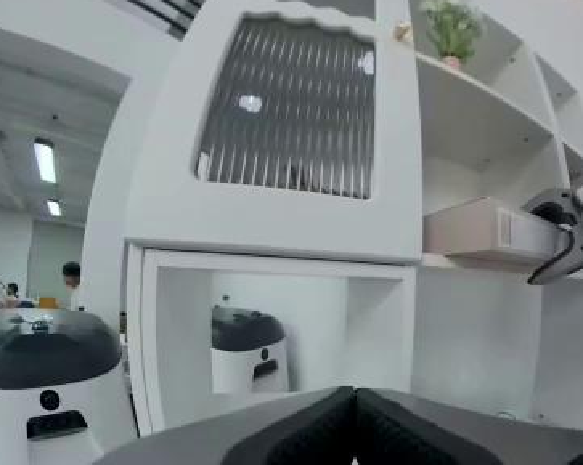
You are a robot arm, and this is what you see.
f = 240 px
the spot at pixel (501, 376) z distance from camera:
49.5 cm
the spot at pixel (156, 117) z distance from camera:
24.1 cm
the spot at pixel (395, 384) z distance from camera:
22.7 cm
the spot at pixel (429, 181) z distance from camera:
53.1 cm
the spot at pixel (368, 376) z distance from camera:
30.7 cm
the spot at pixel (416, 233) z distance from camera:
23.7 cm
